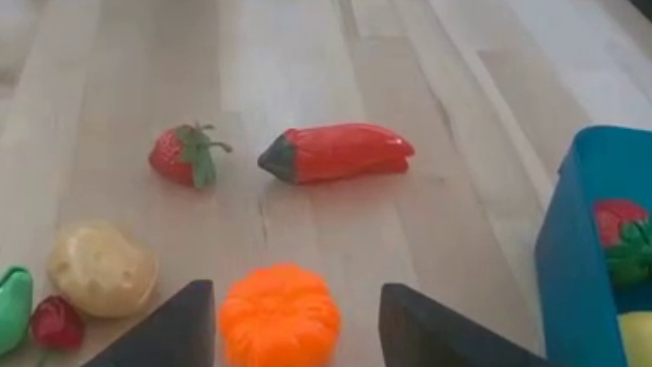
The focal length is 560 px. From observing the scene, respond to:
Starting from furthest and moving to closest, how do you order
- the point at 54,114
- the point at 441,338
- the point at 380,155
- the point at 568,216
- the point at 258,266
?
the point at 54,114, the point at 380,155, the point at 258,266, the point at 568,216, the point at 441,338

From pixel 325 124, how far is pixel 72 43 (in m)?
0.209

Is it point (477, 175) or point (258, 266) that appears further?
point (477, 175)

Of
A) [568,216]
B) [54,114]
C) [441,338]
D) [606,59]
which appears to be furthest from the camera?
[606,59]

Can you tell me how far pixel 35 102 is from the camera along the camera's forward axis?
357mm

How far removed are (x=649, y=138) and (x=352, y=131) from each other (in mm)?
138

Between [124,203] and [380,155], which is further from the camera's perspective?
[380,155]

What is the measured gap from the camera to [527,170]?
35.0 cm

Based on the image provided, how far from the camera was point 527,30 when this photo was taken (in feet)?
1.528

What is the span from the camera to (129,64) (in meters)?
0.395

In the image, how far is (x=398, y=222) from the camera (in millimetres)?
311

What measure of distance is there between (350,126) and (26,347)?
206 mm

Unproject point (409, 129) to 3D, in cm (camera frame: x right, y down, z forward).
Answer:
(5.1, -3.4, 36.8)

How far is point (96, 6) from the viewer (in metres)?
0.449

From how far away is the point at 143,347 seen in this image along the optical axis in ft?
0.238

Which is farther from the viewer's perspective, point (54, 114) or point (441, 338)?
point (54, 114)

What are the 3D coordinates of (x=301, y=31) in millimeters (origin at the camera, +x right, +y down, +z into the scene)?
(-21, -117, 441)

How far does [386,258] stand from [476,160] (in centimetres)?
9.8

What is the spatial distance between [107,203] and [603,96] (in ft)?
1.092

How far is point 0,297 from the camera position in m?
0.217

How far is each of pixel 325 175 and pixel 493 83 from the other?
162mm

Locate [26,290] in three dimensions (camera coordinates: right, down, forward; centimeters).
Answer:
(-13.1, 4.7, 22.3)

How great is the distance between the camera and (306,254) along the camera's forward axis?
0.289 metres
